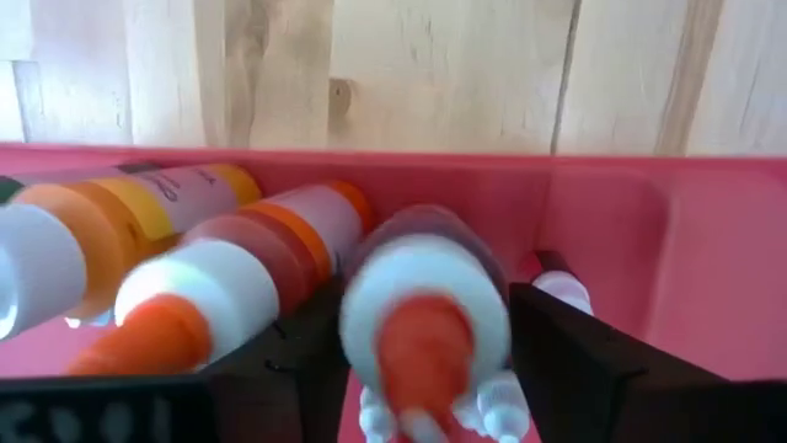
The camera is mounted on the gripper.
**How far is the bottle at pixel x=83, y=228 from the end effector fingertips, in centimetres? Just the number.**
8.6

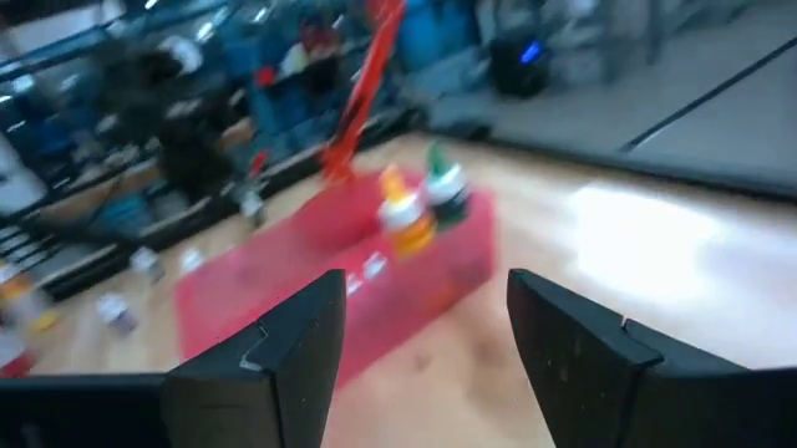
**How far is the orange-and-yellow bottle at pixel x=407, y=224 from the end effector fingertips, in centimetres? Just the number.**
18.3

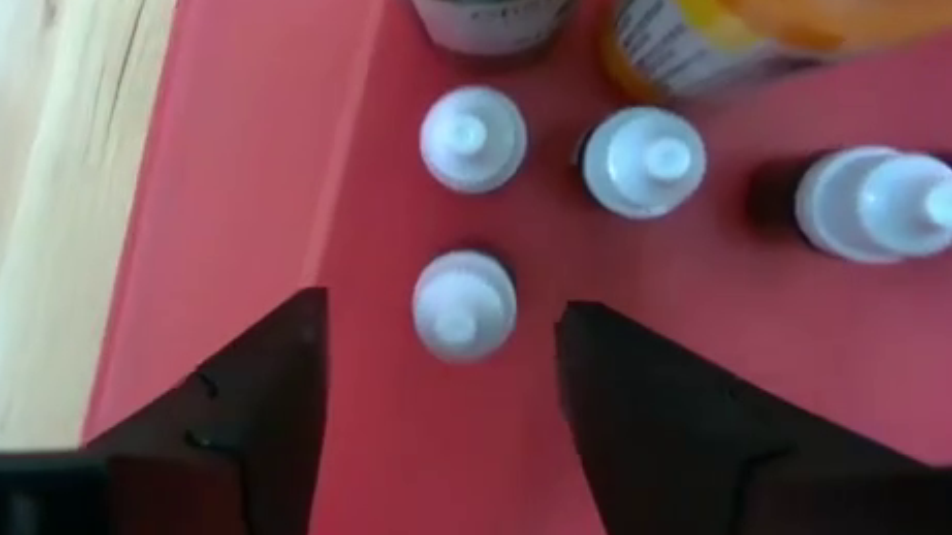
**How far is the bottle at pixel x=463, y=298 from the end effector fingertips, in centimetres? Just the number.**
0.8

